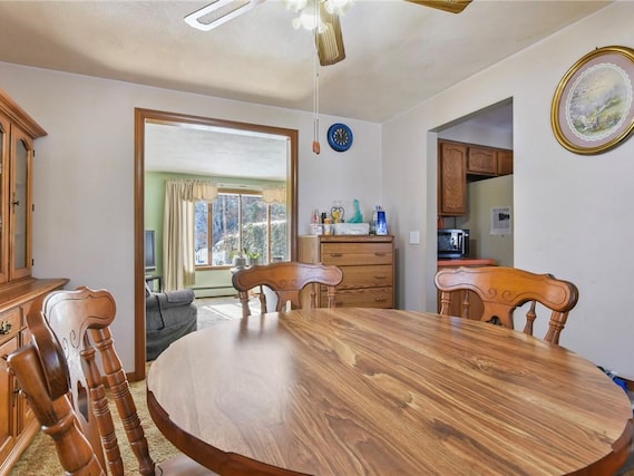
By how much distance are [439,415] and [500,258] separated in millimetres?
3313

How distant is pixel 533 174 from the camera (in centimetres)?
221

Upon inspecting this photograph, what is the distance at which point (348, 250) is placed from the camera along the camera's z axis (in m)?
2.93

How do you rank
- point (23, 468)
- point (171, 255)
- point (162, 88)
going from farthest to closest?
point (171, 255), point (162, 88), point (23, 468)

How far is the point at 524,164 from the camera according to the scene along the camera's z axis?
89.0 inches

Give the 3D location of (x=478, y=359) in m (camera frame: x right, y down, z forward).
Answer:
(0.43, 0.33, 0.93)

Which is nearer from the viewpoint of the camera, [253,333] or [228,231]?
[253,333]

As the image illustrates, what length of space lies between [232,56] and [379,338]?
2.04m

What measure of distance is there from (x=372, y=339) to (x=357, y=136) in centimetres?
279

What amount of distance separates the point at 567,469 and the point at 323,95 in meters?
2.87

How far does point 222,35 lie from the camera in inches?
78.6

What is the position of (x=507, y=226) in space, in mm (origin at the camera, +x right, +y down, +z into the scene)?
(1871, -110, 3395)

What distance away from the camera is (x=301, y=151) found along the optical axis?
10.7ft

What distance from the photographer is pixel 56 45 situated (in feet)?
6.87

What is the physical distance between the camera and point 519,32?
204 centimetres

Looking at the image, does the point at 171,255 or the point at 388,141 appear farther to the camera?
the point at 171,255

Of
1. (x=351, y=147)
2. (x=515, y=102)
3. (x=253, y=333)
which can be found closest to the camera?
(x=253, y=333)

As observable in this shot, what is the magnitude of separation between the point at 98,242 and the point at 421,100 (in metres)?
2.92

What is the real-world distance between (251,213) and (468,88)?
5.31 metres

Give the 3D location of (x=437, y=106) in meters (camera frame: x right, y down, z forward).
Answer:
(1.02, -1.12, 2.93)

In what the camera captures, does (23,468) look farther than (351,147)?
No

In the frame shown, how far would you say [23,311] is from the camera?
5.67 ft

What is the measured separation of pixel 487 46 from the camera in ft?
7.15
